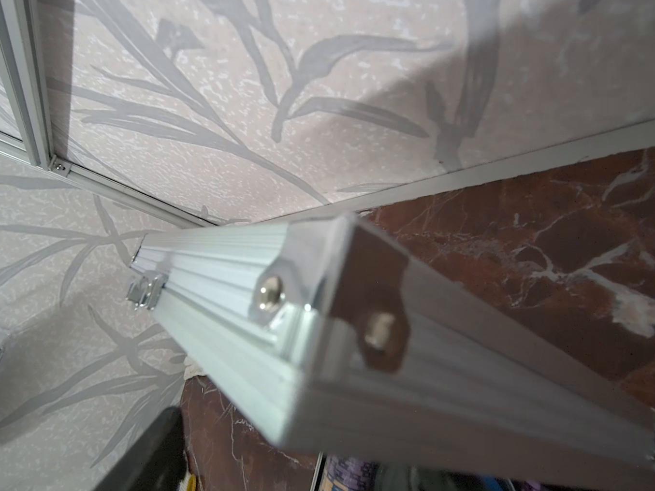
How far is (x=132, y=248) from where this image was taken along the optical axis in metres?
0.677

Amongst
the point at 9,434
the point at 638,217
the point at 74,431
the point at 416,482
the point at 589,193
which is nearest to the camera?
the point at 416,482

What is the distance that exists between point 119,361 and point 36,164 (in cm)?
40.2

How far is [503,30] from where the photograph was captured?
218 mm

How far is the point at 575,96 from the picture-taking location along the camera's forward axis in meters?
0.252

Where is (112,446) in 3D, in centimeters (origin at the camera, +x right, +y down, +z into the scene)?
(-45.0, 39.3, 64.1)

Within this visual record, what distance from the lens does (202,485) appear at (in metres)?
0.492

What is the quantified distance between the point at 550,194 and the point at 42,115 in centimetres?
56.8

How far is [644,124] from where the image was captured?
25.5 centimetres

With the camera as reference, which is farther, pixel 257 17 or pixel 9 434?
pixel 9 434

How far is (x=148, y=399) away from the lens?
2.255 feet

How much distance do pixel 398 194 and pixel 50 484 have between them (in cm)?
79.8

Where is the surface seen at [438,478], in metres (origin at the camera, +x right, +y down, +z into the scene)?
(0.023, 0.047, 0.075)

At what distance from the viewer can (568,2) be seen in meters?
0.198

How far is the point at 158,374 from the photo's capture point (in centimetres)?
70.4

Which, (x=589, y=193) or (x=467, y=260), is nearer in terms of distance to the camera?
(x=589, y=193)

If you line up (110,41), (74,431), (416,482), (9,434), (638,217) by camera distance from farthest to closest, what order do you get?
(74,431) → (9,434) → (110,41) → (638,217) → (416,482)

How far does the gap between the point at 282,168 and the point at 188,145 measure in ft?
0.451

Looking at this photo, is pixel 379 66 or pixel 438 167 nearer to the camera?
pixel 379 66

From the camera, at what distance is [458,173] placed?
0.342m

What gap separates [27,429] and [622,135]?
3.000 ft

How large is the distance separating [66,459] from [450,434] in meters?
0.828

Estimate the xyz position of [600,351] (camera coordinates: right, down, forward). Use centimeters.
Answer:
(16.1, 5.9, 22.0)
